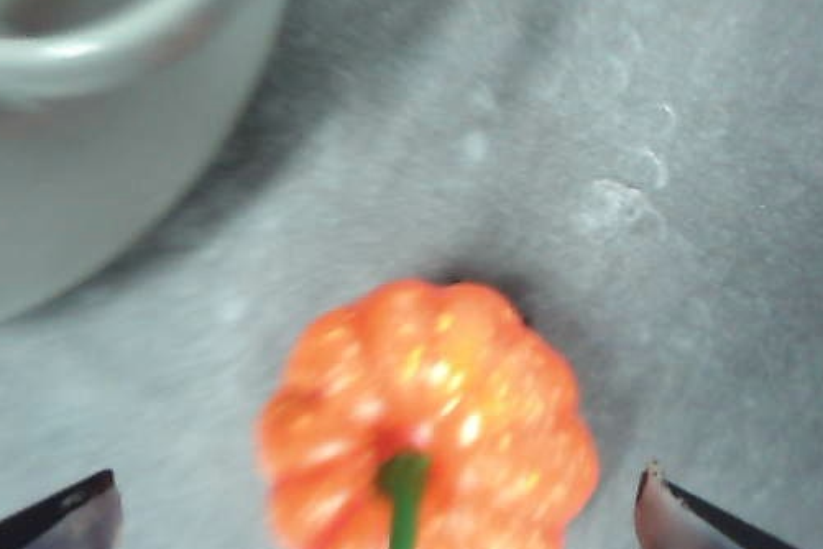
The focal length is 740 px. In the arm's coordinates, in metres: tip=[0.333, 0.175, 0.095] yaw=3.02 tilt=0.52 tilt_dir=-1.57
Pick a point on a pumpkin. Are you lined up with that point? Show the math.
Pumpkin: at (429, 451)
Going straight down, the gripper lands at: (388, 484)
Error right in the picture ~ 0.008 m
Error up in the picture ~ 0.007 m
Picture right, in the arm's axes = (cos(yaw), sin(yaw)) = (cos(3.02), sin(3.02)) = (-0.993, 0.121)
Picture up, in the arm's axes = (-sin(yaw), cos(yaw)) = (-0.121, -0.993)
Move = error right * picture right + error up * picture up = 0.008 * (-0.993, 0.121) + 0.007 * (-0.121, -0.993) = (-0.009, -0.006) m
Target = tip + move = (0.333, 0.175) + (-0.009, -0.006) = (0.324, 0.169) m
Length of the move = sqrt((-0.009)**2 + (-0.006)**2) = 0.011 m
Lined up (within 0.02 m)? 0.011 < 0.02, so yes
